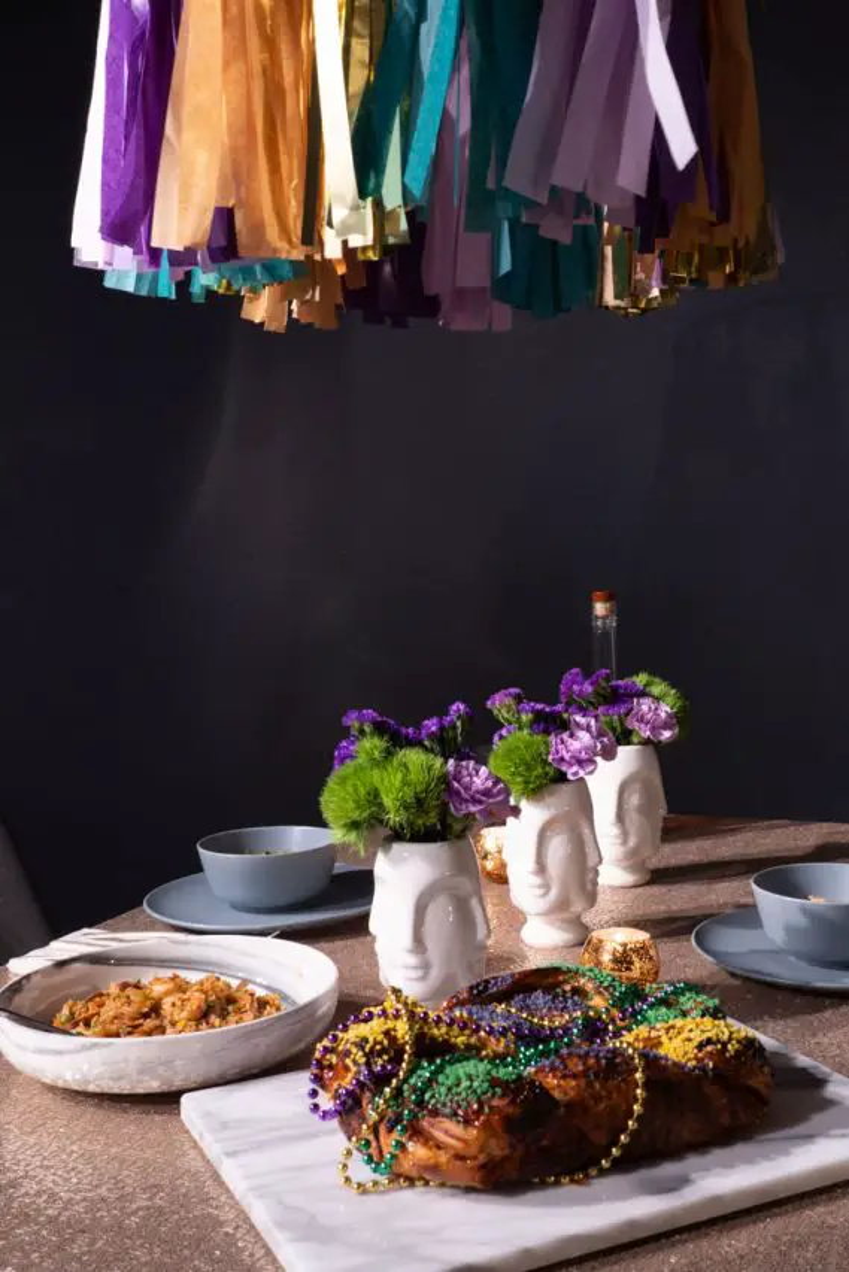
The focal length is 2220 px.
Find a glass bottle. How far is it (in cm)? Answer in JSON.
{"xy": [603, 631], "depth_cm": 285.1}
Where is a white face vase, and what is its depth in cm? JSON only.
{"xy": [428, 919], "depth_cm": 202.6}
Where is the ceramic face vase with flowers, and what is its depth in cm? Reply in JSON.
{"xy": [417, 846], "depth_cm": 202.7}
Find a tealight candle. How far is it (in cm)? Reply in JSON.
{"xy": [622, 955], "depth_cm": 209.6}
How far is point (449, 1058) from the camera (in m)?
1.746
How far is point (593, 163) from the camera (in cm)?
214.5
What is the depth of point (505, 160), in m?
2.146
